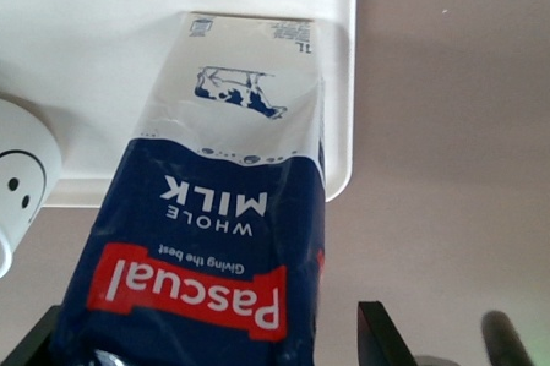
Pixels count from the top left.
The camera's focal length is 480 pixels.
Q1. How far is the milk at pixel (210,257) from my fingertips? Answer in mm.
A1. 37

